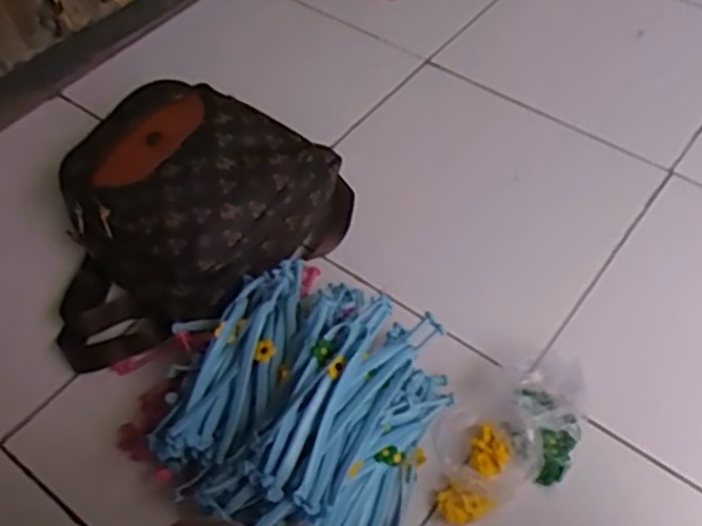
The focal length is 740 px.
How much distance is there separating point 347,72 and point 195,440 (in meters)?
0.617

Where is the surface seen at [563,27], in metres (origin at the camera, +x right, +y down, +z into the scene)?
(0.333, -0.369, 1.154)

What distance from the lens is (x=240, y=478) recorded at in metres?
0.647

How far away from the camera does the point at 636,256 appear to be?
895mm

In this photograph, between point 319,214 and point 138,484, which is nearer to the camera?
point 138,484

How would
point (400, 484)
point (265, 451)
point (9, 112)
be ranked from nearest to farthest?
1. point (265, 451)
2. point (400, 484)
3. point (9, 112)

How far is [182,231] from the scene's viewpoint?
751 millimetres

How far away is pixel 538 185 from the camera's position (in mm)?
969

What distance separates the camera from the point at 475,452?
72.6cm

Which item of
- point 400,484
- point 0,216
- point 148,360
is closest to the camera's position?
point 400,484

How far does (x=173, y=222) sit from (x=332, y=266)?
203 mm

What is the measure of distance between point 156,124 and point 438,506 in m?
0.499

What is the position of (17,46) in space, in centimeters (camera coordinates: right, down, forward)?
(-44.5, -28.9, 98.3)

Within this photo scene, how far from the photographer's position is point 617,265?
88.8cm

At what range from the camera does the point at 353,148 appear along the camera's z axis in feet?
3.286

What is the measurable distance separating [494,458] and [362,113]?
0.530m

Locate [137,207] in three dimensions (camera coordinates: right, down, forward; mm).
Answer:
(-224, -58, 773)

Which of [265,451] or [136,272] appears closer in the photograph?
[265,451]

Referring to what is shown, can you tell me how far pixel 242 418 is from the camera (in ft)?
2.234

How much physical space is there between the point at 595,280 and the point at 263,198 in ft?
1.330

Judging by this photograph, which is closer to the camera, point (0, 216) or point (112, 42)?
point (0, 216)

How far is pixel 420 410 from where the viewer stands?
683 millimetres

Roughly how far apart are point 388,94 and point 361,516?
0.619 meters
